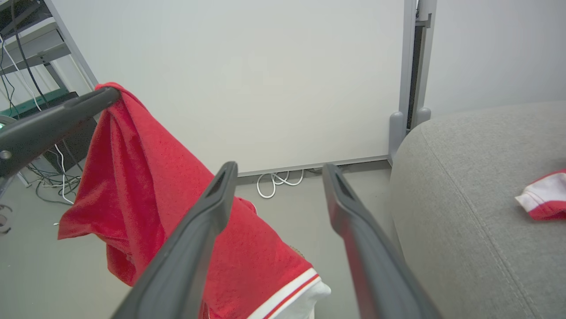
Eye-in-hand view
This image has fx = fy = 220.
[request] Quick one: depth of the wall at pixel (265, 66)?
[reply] 25.0 inches.
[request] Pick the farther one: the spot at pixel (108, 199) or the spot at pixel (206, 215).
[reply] The spot at pixel (108, 199).
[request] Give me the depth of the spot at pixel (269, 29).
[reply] 22.8 inches.
